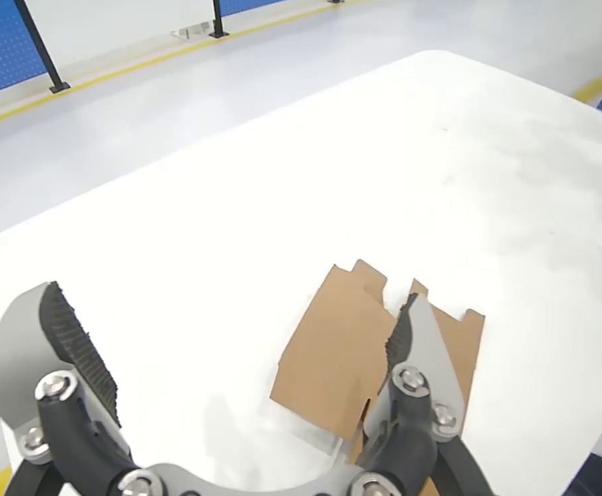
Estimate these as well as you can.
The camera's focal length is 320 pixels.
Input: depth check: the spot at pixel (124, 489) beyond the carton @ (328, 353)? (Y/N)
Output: N
